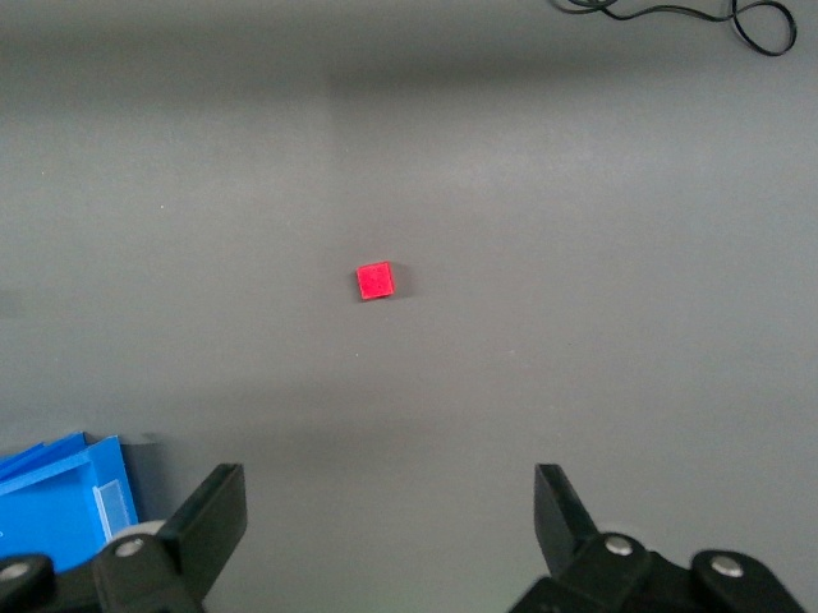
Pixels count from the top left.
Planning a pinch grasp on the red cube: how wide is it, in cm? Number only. 3.7
